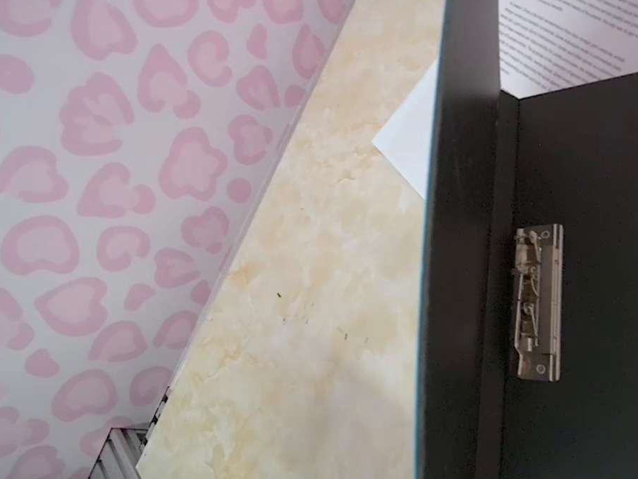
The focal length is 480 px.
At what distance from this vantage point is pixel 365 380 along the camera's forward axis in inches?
16.36

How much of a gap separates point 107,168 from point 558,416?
21.67 inches

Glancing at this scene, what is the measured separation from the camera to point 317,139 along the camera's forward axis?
1.910 feet

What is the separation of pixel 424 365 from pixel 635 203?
0.243m

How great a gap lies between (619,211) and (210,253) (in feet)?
1.832

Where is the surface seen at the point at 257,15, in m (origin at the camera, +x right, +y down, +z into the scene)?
(-0.070, -0.266, 0.652)

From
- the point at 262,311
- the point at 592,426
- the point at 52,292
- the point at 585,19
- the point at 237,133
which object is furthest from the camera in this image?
the point at 237,133

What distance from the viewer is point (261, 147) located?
0.707 metres

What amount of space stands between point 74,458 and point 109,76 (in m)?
0.461

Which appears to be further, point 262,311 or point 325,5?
point 325,5

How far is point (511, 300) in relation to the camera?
0.297 metres

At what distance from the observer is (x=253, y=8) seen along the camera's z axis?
0.648m

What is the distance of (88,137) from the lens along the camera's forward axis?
0.601 m

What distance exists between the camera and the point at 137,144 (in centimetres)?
62.7

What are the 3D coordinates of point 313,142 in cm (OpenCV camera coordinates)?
(-0.1, -10.6, 58.5)

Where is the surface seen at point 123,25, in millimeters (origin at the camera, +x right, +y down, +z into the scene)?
(-203, -217, 585)

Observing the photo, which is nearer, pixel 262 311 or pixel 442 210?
pixel 442 210

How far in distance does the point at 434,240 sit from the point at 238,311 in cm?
50.9

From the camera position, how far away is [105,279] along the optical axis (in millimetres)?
655

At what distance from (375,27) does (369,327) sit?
34.0cm

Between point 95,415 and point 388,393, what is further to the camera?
point 95,415

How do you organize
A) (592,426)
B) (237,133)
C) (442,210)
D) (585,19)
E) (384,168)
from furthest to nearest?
1. (237,133)
2. (384,168)
3. (585,19)
4. (592,426)
5. (442,210)

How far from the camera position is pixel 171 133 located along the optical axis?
0.643 metres
